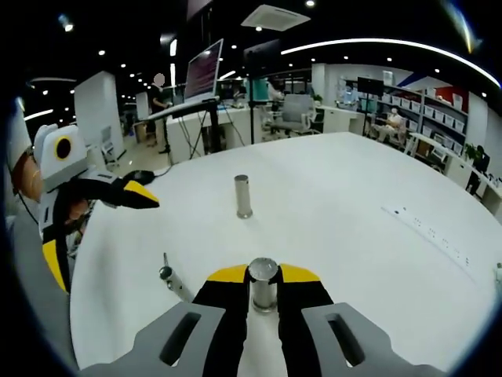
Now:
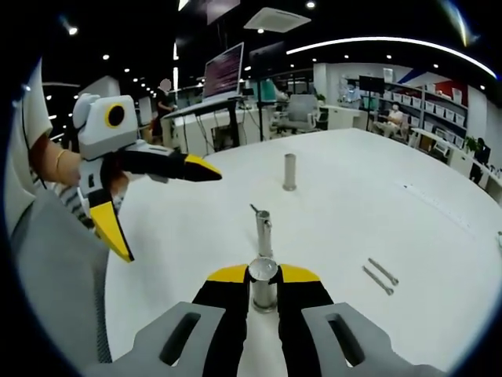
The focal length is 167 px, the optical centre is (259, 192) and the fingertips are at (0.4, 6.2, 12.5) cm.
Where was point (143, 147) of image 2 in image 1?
[93, 173]
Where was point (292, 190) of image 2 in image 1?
[247, 217]
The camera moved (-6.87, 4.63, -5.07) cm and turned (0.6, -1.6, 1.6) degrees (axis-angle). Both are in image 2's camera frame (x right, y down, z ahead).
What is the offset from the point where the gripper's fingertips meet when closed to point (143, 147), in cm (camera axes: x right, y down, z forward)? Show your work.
In image 1: (93, 173)
Lens distortion: too large to triangulate
Estimated depth ≈ 16.7 cm
Right of the camera ≈ -14.6 cm
Down from the camera ≈ -5.6 cm
Offset = (right, down, depth) - fingertips = (-14.6, -5.6, 16.7) - (0.4, 6.2, 12.5) = (-15.0, -11.8, 4.2) cm
Between the fingers? no
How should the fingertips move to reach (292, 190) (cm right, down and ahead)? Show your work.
In image 1: (247, 217)
Lens distortion: small
Without the rotation = (247, 217) rotated by (-0.6, 1.6, -1.6) degrees = (252, 219)
Disparity in x = 252 - 292 = -40 px
Pixels from centre = 252 - 259 = -7 px
Depth = (focal length · move right - pixels from centre · move ahead) / disparity = (167 · (-6.87) - (-7) · (-5.07)) / (-40) = (-1147.29 - 35.49) / (-40) = -1182.78 / (-40) = 29.6 cm
Right of the camera = (x - centre x) · depth / focal length = (292 - 259) · 29.6 / 167 = 5.8 cm
Down from the camera = (y - centre y) · depth / focal length = (190 - 192) · 29.6 / 167 = -0.4 cm
Offset = (right, down, depth) - fingertips = (5.8, -0.4, 29.6) - (0.4, 6.2, 12.5) = (5.4, -6.6, 17.1) cm
Between the fingers? no
